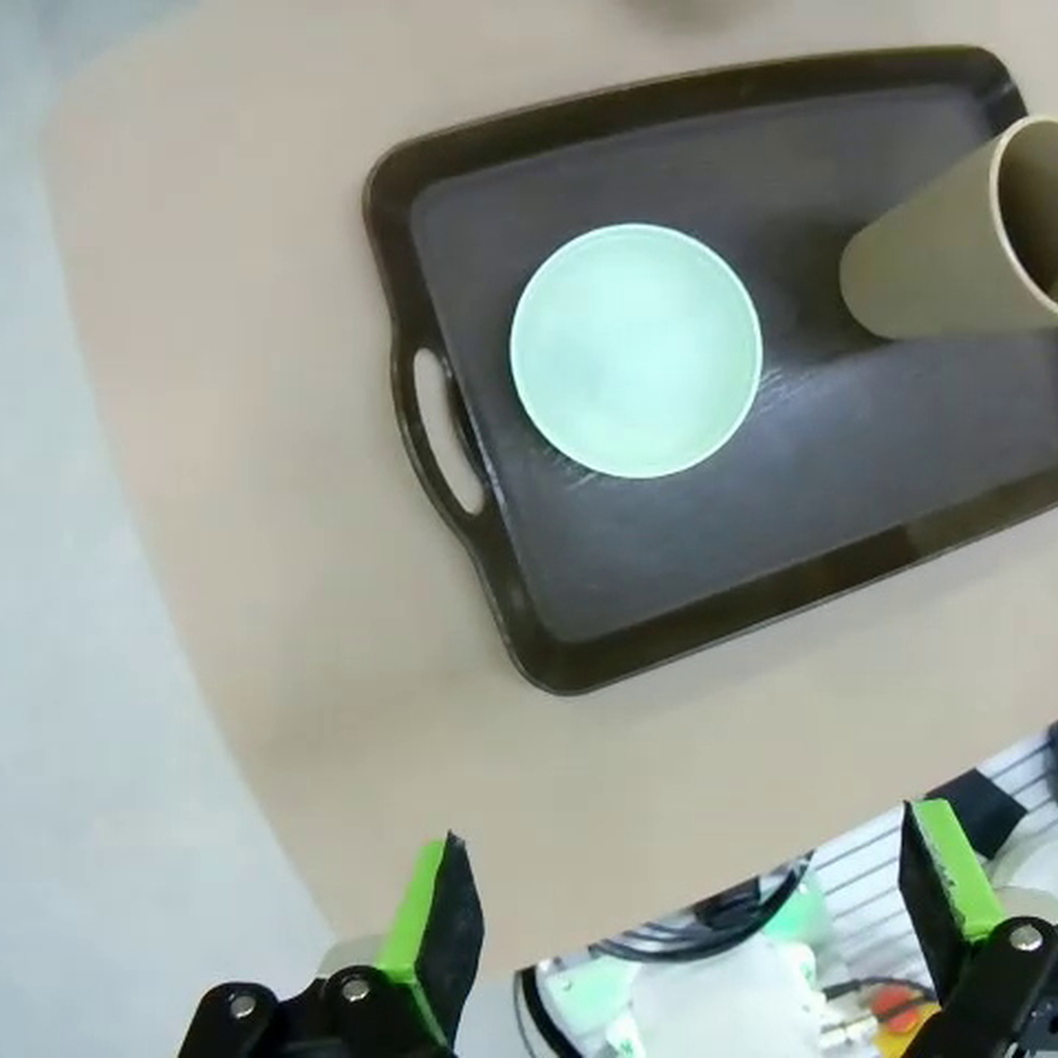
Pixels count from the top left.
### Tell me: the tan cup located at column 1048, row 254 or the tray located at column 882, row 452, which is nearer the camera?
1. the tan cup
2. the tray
1

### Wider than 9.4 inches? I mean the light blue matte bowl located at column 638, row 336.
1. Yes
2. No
2

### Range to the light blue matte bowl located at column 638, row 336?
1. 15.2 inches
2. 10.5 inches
1

